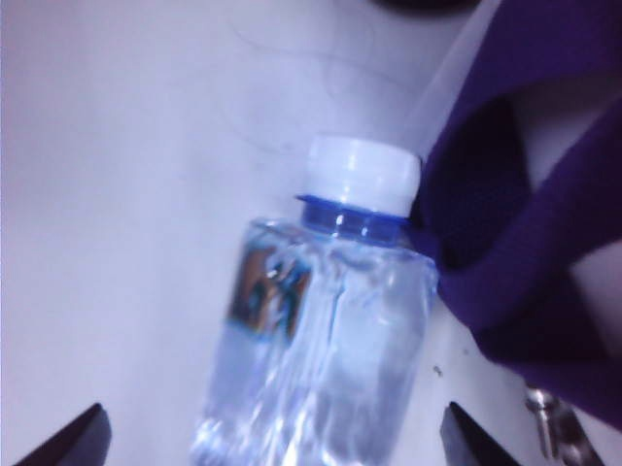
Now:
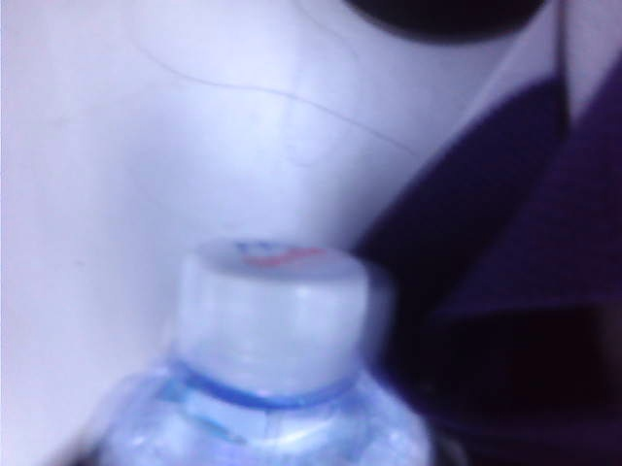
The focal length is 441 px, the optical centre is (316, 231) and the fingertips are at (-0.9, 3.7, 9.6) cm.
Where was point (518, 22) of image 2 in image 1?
[469, 5]
